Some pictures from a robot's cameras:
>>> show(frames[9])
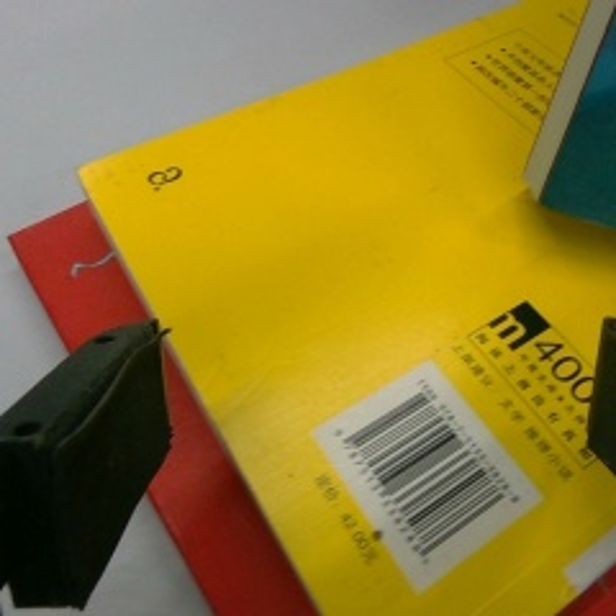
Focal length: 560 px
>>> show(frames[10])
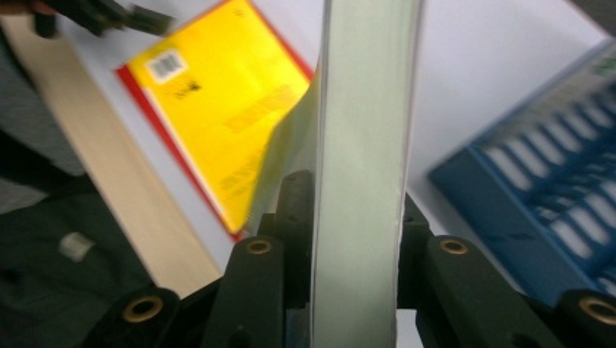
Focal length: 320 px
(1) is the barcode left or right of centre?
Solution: left
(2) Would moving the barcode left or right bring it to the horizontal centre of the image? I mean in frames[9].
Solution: left
